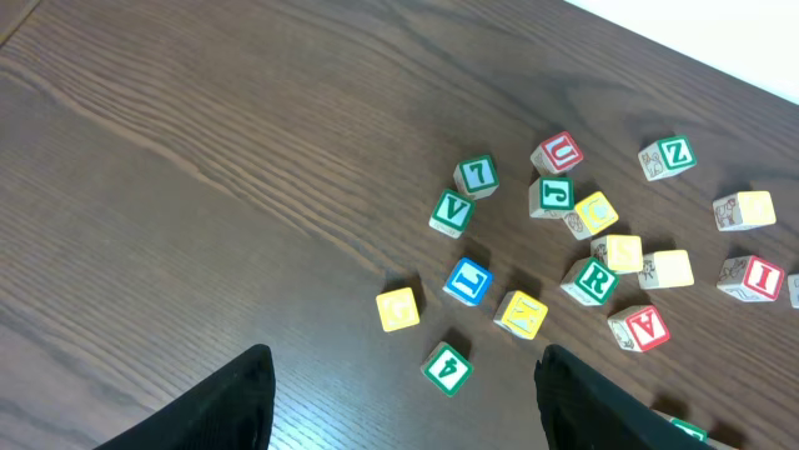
**In which lateral direction, left or right, does the red-faced cube at (556, 156) sit relative to the gripper?
[1] left
[2] right**
2

**tool tip to the yellow cube at (397, 311), distance please
[1] 2.0 inches
[2] 20.2 inches
[3] 4.3 inches
[4] 9.4 inches**
4

**What advance is still needed to bring the fingertips level with the red-faced cube at (556, 156)?
[1] 22.4 inches
[2] 11.1 inches
[3] 5.5 inches
[4] 45.3 inches**
2

